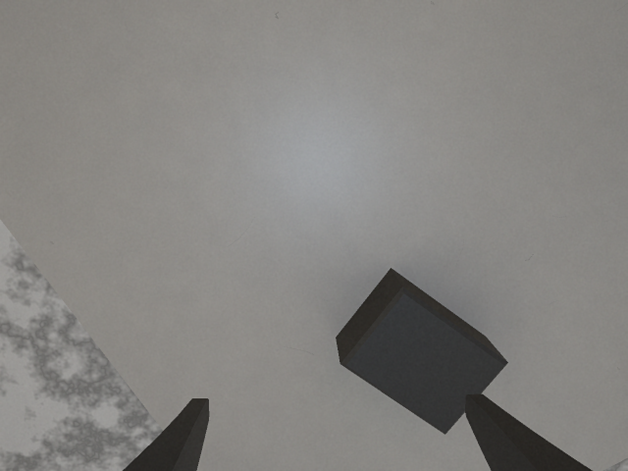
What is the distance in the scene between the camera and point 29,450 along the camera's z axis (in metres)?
0.212

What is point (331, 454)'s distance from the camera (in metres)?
0.217

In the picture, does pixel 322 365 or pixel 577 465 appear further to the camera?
pixel 322 365

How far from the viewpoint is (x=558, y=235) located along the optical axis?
198 mm

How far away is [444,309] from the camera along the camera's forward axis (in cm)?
19.5

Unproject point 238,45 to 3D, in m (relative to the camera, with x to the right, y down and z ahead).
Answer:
(-0.026, -0.067, 0.179)

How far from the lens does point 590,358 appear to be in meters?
0.210

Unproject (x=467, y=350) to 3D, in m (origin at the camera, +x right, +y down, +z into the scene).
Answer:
(0.054, 0.041, 0.180)

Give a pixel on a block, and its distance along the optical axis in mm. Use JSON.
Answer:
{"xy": [417, 351], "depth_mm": 179}

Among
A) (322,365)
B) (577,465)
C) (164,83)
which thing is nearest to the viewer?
(577,465)

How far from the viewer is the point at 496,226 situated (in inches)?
7.73

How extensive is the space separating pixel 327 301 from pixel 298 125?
69mm

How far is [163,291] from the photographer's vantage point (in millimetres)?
198

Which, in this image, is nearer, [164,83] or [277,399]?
[164,83]

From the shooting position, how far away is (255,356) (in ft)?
0.674

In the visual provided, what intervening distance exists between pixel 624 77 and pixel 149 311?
0.650ft

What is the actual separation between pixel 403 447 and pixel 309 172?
12.4 cm

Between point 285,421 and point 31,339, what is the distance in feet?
0.349
